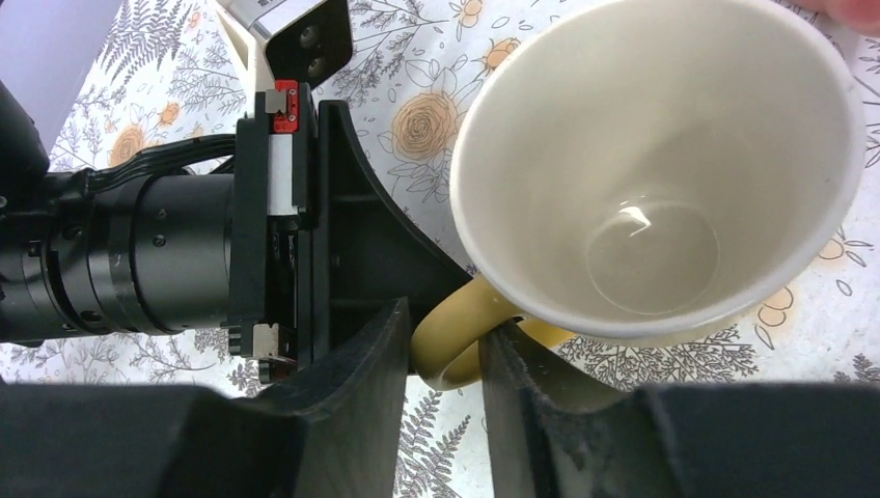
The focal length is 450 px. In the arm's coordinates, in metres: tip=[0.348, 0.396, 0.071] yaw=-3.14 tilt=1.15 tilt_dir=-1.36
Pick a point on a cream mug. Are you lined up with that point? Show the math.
Cream mug: pixel (658, 158)
Going straight down, the gripper lands at: (504, 323)
Gap right in the image ~ 0.070 m
Gap up in the image ~ 0.049 m
Image right, in the arm's axes = (cos(yaw), sin(yaw)) = (cos(-3.14), sin(-3.14)) = (-1.000, -0.002)
Image up, in the arm's axes = (-sin(yaw), cos(yaw)) = (0.002, -1.000)
Move = gap right * image right + gap up * image up = 0.070 * (-1.000, -0.002) + 0.049 * (0.002, -1.000) = (-0.070, -0.049) m
Target = tip + move = (0.348, 0.396) + (-0.070, -0.049) = (0.278, 0.347) m
Length of the move = sqrt((-0.070)**2 + (-0.049)**2) = 0.085 m
Lined up (within 0.02 m)? 0.085 >= 0.02, so no
